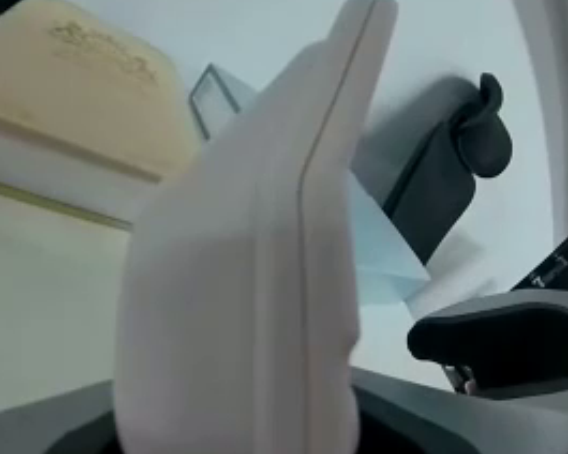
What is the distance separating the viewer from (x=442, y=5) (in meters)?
0.511

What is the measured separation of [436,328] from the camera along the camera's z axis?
0.164 metres

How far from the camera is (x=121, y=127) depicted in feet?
0.540

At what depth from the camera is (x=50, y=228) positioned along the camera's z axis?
0.142 meters

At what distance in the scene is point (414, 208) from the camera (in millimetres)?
650

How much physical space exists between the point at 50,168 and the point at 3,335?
0.082 metres

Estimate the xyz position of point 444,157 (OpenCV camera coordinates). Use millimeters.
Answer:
(337, -141, 635)

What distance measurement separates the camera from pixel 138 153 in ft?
0.531

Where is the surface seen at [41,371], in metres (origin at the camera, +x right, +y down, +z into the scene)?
(-0.092, 0.058, 0.101)

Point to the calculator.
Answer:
[266, 300]

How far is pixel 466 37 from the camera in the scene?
0.583m

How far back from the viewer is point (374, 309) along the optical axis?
1.150ft

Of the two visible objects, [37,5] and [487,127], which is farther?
[487,127]

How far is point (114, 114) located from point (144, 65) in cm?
10.6

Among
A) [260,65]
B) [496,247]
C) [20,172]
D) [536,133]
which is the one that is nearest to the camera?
[20,172]

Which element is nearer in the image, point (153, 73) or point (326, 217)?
point (326, 217)

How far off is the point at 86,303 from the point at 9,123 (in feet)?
0.297

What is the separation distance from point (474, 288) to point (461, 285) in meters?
0.181
